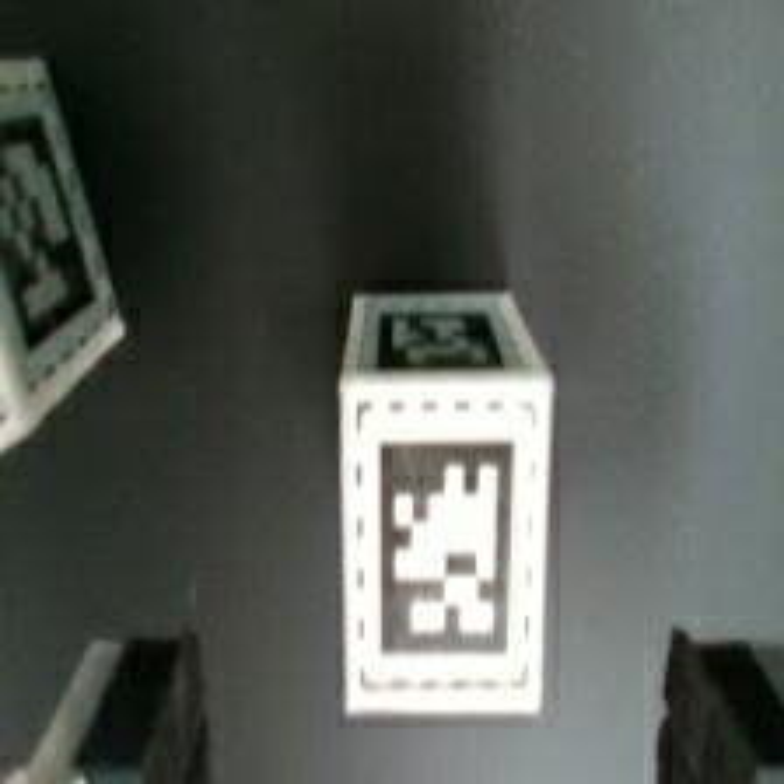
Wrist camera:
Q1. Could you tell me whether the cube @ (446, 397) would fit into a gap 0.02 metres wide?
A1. No

